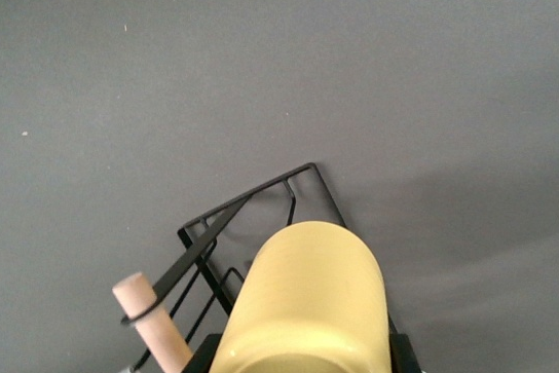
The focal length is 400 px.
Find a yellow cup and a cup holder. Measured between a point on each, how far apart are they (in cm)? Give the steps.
Yellow cup: at (303, 319), depth ≈ 11.8 cm
Cup holder: at (250, 204), depth ≈ 33.5 cm
Gap across the image ≈ 7.0 cm
Depth gap = 33.5 - 11.8 = 21.7 cm
Straight-line distance = sqrt(gap across the image^2 + depth gap^2) = sqrt(7.0^2 + 21.7^2) = 22.8 cm
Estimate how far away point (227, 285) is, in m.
0.360
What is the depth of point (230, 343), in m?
0.120
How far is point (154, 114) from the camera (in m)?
0.316
